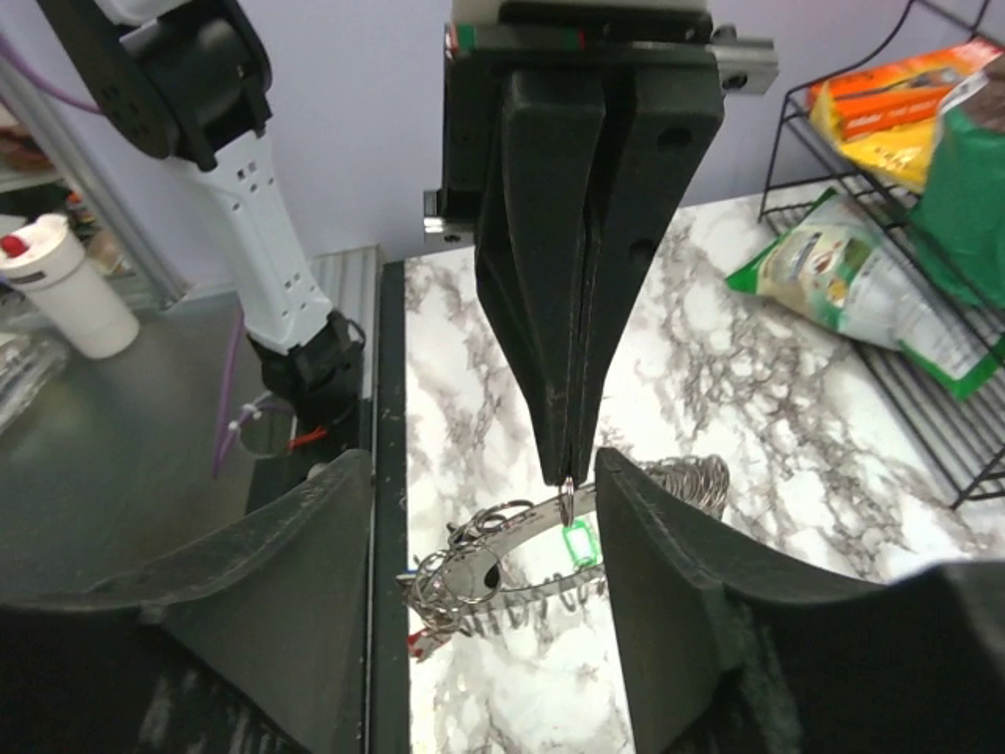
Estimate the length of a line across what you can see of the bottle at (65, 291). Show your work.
Real span ~ 7.6 cm
Edges: (40, 309), (95, 270)
Apparent span = sqrt((95 - 40)**2 + (309 - 270)**2) = 67 px
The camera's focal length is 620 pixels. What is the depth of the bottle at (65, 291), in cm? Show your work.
Distance from the camera = focal length * real span / apparent span = 620 * 7.6 / 67 = 70.3 cm
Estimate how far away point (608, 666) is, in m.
0.476
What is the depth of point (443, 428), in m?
0.653
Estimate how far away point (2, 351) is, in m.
0.740
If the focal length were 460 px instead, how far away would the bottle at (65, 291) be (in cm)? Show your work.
Distance from the camera = focal length * real span / apparent span = 460 * 7.6 / 67 = 52.2 cm
